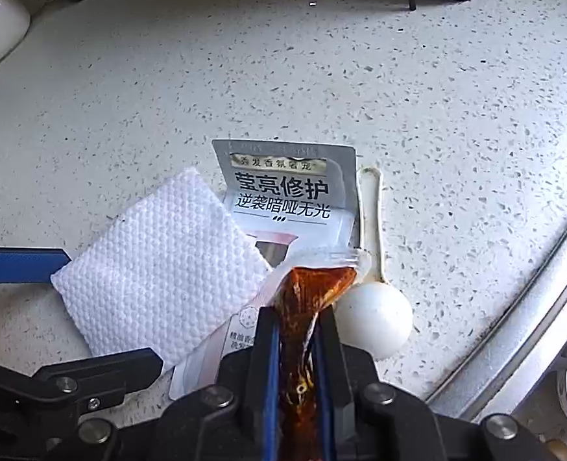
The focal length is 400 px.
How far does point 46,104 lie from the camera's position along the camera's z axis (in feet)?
1.06

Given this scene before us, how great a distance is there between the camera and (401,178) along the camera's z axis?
21.2 centimetres

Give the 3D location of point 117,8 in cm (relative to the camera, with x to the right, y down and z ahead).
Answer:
(-19.2, -25.2, 36.9)

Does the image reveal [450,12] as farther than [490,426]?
Yes

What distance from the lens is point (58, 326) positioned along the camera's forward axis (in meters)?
0.22

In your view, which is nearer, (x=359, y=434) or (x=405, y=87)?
(x=359, y=434)

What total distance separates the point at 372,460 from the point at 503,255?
159 millimetres

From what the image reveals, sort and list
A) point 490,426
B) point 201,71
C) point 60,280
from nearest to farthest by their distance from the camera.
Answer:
point 490,426, point 60,280, point 201,71

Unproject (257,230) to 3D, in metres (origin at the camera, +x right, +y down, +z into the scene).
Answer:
(-0.014, 0.000, 0.215)

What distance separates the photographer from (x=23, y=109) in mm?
336

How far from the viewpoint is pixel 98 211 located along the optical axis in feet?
0.83

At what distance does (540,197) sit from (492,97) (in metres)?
0.07

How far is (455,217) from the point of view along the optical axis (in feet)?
0.64

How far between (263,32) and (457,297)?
0.24 m

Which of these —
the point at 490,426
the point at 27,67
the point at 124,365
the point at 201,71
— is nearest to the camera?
the point at 490,426

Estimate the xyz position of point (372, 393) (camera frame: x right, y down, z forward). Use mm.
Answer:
(19, 35, 77)

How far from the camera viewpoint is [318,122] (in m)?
0.24

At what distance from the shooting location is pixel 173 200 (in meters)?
0.23

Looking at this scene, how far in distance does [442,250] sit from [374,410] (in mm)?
138

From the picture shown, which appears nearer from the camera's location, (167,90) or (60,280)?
(60,280)

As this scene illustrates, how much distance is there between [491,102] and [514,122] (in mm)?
20

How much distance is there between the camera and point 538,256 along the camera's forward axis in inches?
7.08

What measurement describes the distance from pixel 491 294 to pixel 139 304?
0.19m
